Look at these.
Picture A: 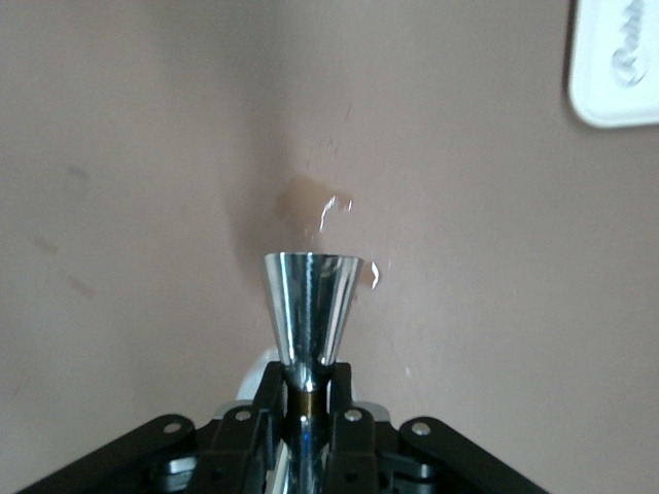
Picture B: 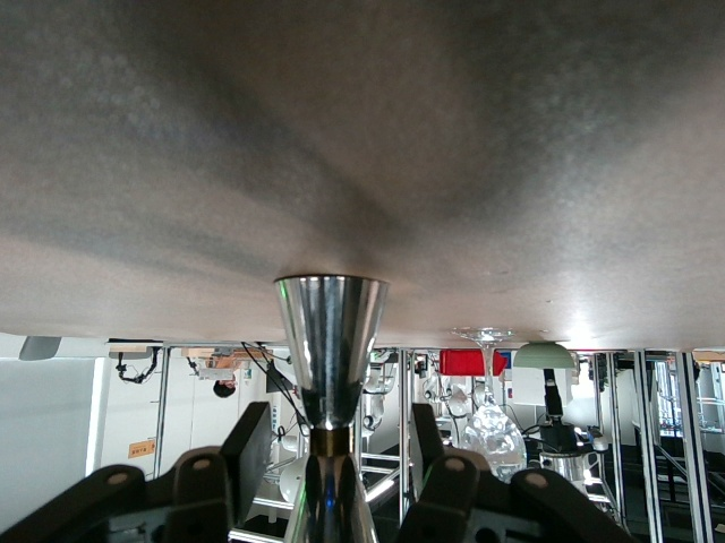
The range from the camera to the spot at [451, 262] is 117 millimeters.
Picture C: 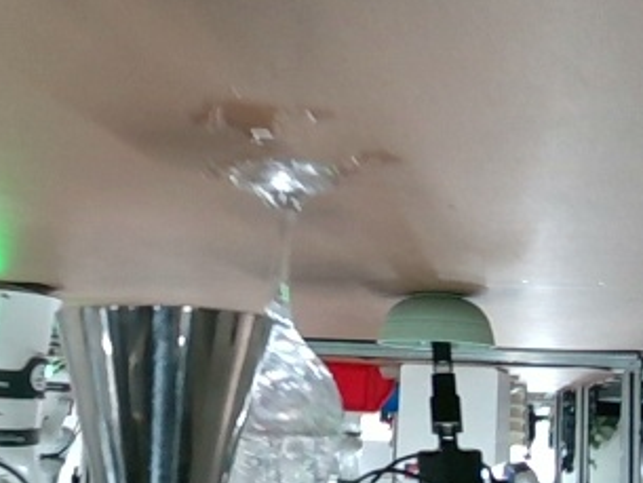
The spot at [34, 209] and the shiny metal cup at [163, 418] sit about 497 millimeters from each other.
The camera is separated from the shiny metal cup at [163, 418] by 131 millimeters.
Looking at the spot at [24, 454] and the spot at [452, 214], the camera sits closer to the spot at [452, 214].
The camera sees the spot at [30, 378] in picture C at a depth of 1037 millimeters.
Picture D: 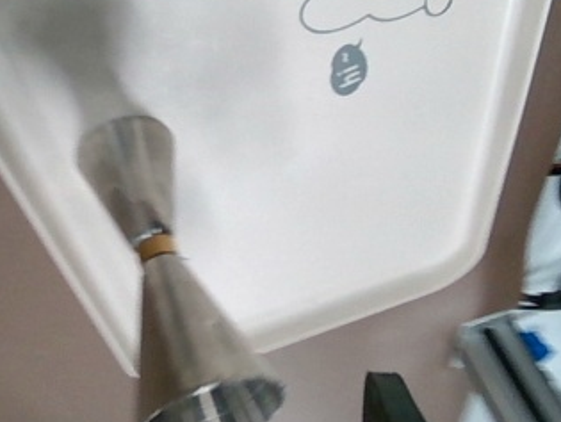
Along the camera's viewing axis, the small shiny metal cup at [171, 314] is 207 millimeters out.
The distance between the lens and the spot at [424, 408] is 690 millimeters.
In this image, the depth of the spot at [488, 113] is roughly 339 millimeters.
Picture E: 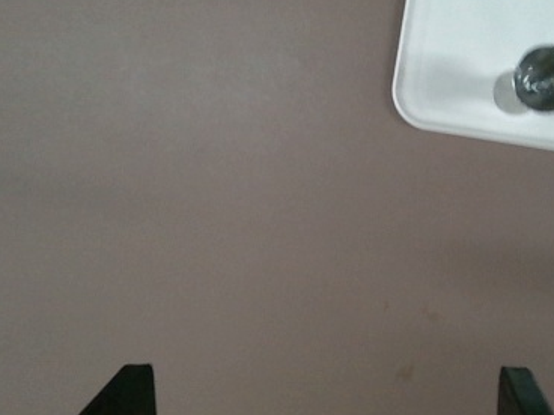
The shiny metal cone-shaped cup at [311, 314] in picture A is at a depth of 137 millimeters.
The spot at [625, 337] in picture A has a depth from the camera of 385 millimeters.
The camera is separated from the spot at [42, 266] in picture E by 600 millimeters.
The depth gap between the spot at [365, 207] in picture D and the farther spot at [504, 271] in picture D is 127 millimeters.
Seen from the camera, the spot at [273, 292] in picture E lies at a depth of 558 millimeters.
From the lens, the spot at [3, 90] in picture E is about 581 millimeters away.
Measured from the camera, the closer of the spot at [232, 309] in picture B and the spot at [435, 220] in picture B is the spot at [435, 220] in picture B.
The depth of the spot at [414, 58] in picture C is 314 millimeters.
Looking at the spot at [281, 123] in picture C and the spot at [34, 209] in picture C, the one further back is the spot at [34, 209] in picture C.
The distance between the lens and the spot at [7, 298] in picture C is 1012 millimeters.
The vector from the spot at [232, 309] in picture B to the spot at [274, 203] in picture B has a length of 206 millimeters.
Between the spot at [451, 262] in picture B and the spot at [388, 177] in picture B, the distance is 59 millimeters.
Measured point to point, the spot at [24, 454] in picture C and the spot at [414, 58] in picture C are 884 millimeters apart.
